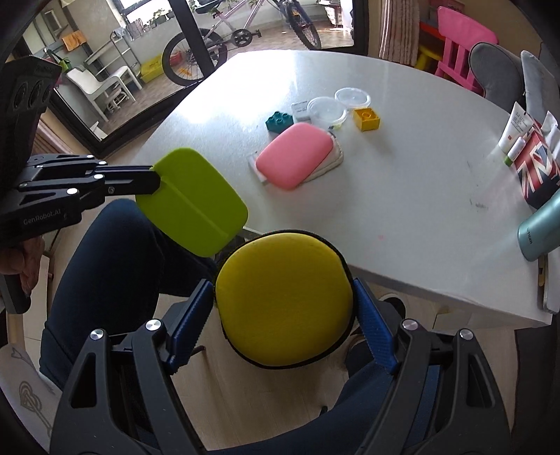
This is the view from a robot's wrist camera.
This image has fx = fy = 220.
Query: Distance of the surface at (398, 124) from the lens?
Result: Maybe 28.5 centimetres.
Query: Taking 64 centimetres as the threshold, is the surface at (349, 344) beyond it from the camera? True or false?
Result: false
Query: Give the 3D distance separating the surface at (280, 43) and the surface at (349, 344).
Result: They're about 233.3 centimetres apart.
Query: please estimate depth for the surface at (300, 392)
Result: Around 51.6 centimetres.
